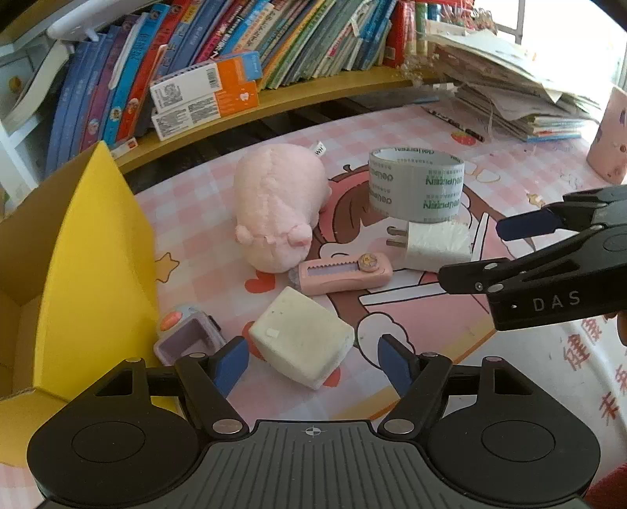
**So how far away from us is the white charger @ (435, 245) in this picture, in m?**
0.198 meters

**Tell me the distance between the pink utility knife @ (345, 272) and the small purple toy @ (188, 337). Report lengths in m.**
0.113 meters

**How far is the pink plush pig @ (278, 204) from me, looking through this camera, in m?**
0.186 meters

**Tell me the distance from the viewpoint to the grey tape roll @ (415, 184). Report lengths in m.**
0.196 meters

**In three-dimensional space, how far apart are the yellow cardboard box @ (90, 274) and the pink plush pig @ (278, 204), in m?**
0.125 meters

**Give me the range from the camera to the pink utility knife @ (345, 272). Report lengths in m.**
0.204 meters

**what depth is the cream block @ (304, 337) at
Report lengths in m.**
0.164 meters

